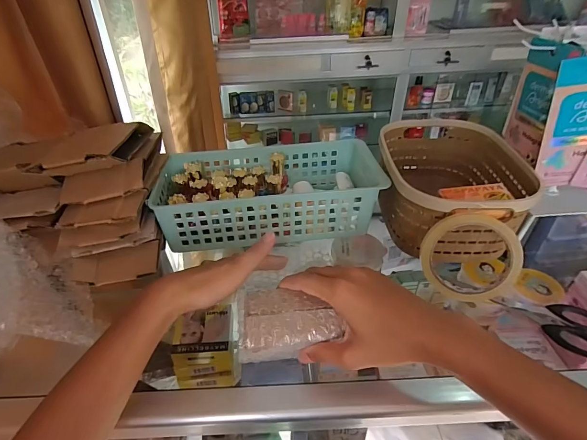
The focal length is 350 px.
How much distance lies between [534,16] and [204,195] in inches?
90.43

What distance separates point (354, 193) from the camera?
0.441 meters

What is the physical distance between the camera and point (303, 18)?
1762mm

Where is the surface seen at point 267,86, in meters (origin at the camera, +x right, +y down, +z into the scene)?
(-0.158, -0.789, 2.056)

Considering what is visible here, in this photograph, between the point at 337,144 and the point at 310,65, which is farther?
the point at 310,65

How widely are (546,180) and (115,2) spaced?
226.9 cm

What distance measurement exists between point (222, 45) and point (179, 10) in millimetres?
912

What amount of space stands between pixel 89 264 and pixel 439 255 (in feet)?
1.383

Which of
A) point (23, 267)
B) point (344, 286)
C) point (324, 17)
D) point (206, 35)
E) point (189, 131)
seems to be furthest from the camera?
point (324, 17)

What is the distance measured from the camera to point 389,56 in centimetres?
167.6

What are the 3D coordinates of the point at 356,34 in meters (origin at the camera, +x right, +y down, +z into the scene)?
(0.313, -0.935, 1.787)

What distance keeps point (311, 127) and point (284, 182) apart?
147.3 cm

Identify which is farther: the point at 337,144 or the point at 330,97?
the point at 330,97

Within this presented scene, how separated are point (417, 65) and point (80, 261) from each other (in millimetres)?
1730

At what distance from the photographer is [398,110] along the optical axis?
1.792 metres

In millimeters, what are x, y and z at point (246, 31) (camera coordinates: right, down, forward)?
(-261, -1020, 1874)

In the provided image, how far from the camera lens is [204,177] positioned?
50.3cm

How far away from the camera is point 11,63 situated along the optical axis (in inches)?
21.20

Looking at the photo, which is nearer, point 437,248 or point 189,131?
point 437,248

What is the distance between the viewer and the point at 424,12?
176.2 centimetres

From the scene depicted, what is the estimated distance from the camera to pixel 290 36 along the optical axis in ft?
5.941

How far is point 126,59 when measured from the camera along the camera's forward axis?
6.642ft

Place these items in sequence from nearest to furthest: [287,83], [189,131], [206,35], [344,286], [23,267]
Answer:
[344,286] → [23,267] → [189,131] → [206,35] → [287,83]
